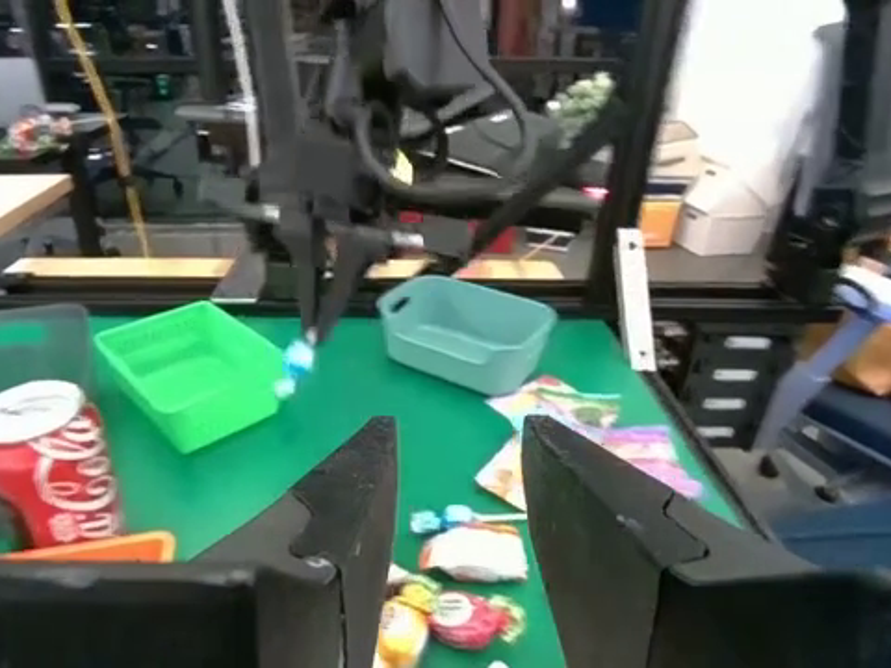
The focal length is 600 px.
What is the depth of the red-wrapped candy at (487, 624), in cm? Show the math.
True span ~ 4.8 cm
Edge pixels: (433, 616), (521, 629)
Apparent span = sqrt((521 - 433)**2 + (629 - 616)**2) = 89 px
Distance = focal length * true span / apparent span = 600 * 4.8 / 89 = 32.4 cm
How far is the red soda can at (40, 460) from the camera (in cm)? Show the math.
True span ~ 9.1 cm
Edge pixels: (21, 384), (61, 544)
Apparent span = sqrt((61 - 21)**2 + (544 - 384)**2) = 165 px
Distance = focal length * true span / apparent span = 600 * 9.1 / 165 = 33.1 cm
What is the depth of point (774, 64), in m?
2.999
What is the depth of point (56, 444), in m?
0.308
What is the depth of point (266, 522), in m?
0.067
